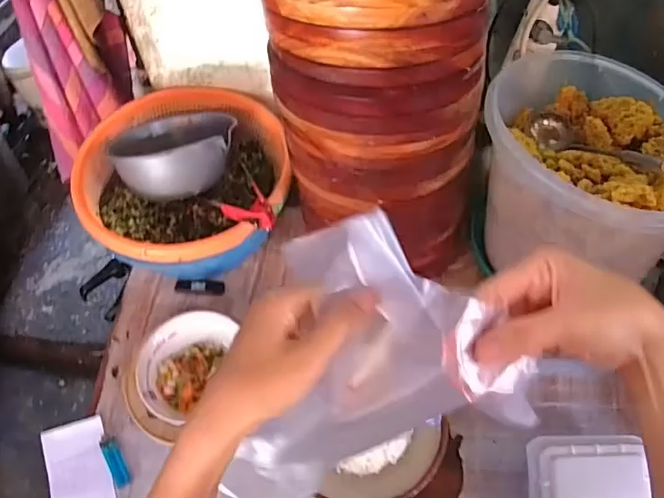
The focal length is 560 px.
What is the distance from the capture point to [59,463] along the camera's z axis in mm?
672

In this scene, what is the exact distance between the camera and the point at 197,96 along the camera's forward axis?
0.85 meters

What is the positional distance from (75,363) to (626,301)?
5.695 feet

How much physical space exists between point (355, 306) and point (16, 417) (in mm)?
1632

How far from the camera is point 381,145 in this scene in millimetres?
605

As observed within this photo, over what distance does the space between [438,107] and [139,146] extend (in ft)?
1.58

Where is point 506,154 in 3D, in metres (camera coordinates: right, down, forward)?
(0.199, -0.114, 0.620)

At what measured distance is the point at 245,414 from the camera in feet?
1.02

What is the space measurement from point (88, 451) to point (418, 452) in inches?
17.69

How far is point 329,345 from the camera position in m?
0.32

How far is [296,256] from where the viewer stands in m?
0.39

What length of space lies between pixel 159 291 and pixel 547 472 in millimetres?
614

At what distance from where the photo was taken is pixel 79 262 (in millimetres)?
1839

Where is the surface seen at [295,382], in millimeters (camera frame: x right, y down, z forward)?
(-21, 77, 318)

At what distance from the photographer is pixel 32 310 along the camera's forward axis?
5.589 feet

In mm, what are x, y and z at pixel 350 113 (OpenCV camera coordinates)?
(21, -143, 575)

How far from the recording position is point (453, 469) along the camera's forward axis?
25.65 inches
